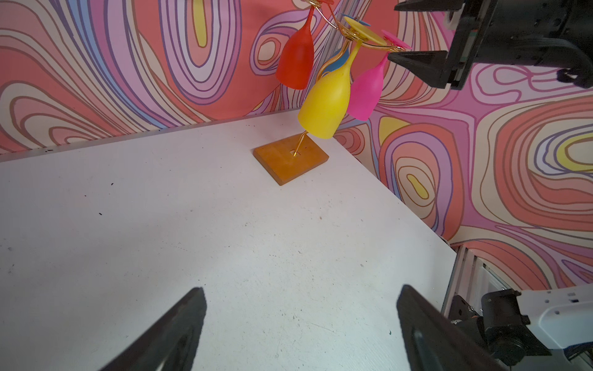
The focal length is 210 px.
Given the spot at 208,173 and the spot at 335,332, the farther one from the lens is the spot at 208,173.
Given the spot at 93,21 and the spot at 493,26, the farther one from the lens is the spot at 93,21.
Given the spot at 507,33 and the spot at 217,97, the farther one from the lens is the spot at 217,97.
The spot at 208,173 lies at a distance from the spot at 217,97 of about 0.237 m.
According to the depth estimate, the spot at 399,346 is 0.387 m from the camera.
